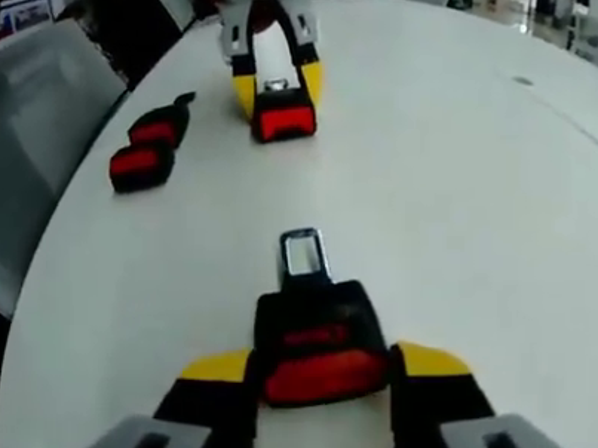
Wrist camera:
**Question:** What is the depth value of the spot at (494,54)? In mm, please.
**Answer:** About 465 mm.

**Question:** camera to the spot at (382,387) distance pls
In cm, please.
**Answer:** It's 10.1 cm away.

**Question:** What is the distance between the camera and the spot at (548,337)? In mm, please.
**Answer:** Somewhere near 111 mm.

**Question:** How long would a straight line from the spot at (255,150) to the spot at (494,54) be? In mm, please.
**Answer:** Just about 548 mm.

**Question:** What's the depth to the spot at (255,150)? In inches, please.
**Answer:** Its depth is about 10.0 in.

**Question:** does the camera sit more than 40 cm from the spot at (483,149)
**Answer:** No

